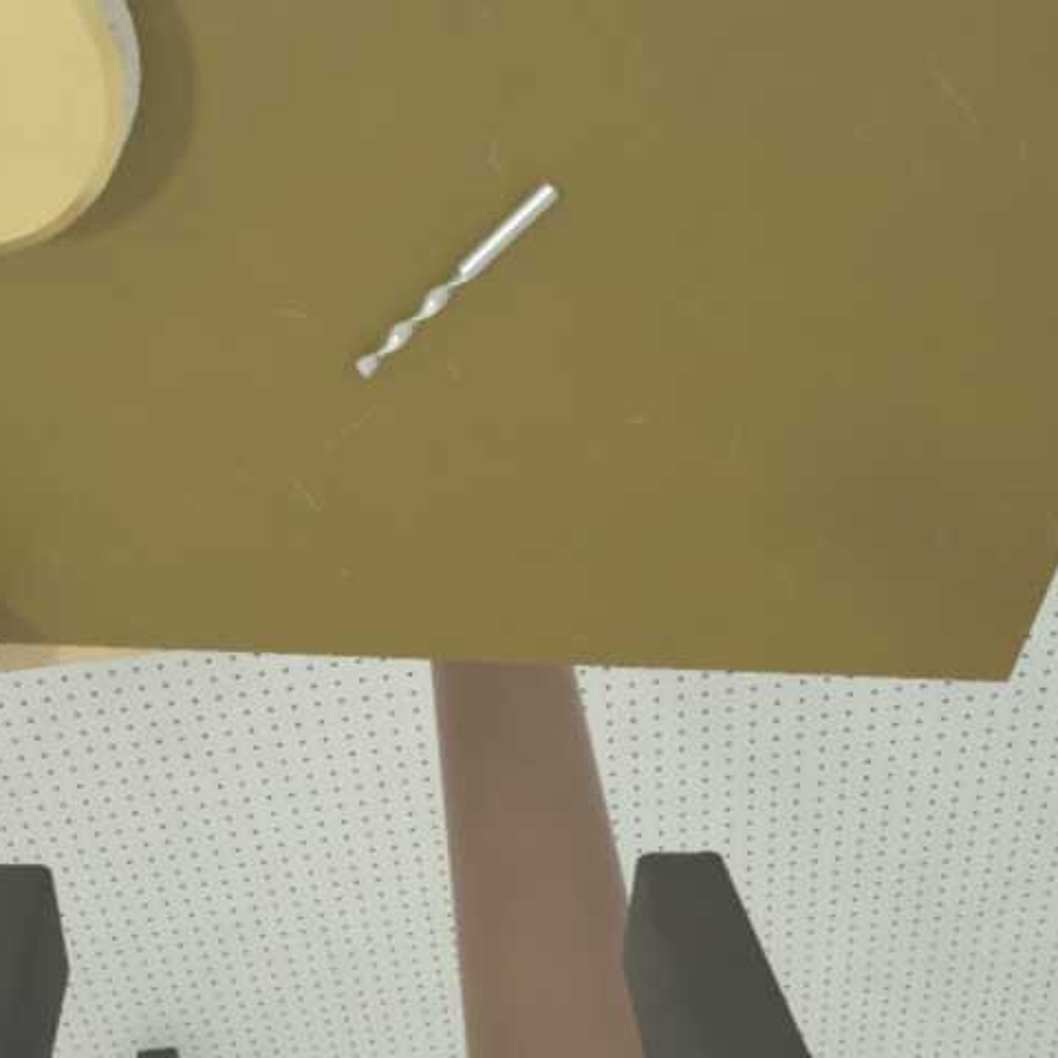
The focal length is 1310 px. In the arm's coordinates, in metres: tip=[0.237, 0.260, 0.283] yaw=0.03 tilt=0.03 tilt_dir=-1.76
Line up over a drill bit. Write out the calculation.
Drill bit: at (466, 272)
Where the gripper would land: (340, 163)
Error right in the image ≈ 0.035 m
Error up in the image ≈ -0.030 m
Image right, in the arm's axes = (cos(yaw), sin(yaw)) = (cos(0.03), sin(0.03)) = (1.000, 0.030)
Image up, in the arm's axes = (-sin(yaw), cos(yaw)) = (-0.030, 1.000)
Move = error right × image right + error up × image up = 0.035 × (1.000, 0.030) + (-0.030) × (-0.030, 1.000) = (0.036, -0.029) m
Target = tip + move = (0.237, 0.260) + (0.036, -0.029) = (0.273, 0.231) m
Distance to move = √(0.036² + (-0.029)²) = 0.046 m
Already lined up (within 0.02 m)? 0.046 ≥ 0.02, so no
